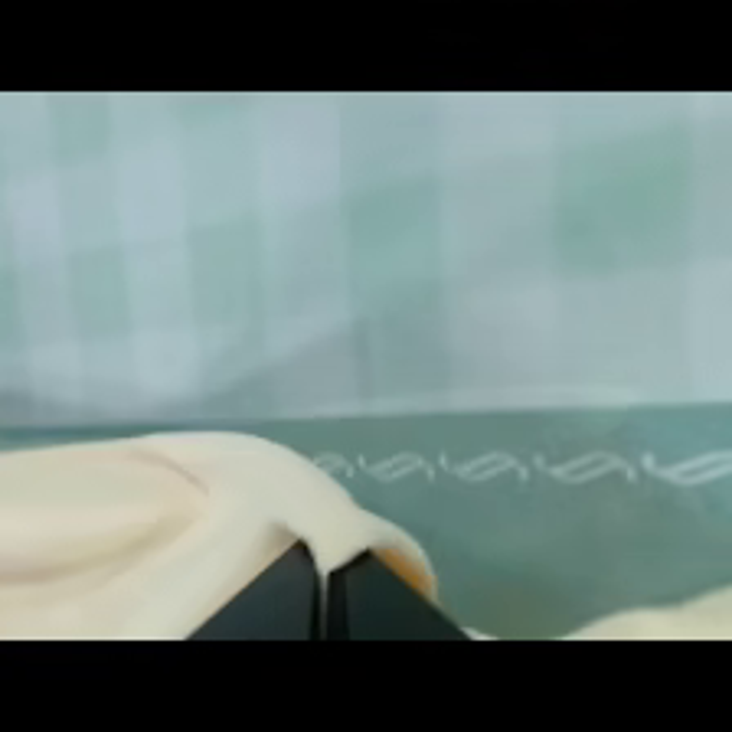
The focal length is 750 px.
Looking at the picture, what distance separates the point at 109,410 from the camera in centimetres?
36.8

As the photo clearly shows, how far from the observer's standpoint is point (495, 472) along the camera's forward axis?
0.27 meters

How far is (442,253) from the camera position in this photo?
0.26m

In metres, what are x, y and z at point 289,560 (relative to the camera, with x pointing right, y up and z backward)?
(-0.006, -0.035, -0.171)

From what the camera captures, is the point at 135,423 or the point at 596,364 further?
the point at 135,423

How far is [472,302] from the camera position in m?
0.26

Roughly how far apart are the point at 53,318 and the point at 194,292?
95mm

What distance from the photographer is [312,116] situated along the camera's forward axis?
0.28 m

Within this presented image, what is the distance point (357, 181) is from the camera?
0.28m

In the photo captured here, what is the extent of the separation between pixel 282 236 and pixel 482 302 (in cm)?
8.8

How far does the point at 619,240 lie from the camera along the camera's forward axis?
0.763ft

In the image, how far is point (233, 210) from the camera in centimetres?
31.0

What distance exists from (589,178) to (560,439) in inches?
3.33

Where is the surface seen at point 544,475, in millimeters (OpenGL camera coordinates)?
(78, -23, -256)

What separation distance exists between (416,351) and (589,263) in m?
0.07

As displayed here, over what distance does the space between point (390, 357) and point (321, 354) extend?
3.0 cm

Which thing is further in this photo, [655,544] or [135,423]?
[135,423]

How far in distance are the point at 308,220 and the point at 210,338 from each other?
70 millimetres

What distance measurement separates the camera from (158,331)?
1.126 feet

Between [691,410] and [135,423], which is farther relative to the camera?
[135,423]

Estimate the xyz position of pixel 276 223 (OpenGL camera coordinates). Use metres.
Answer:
(-0.016, 0.074, -0.300)
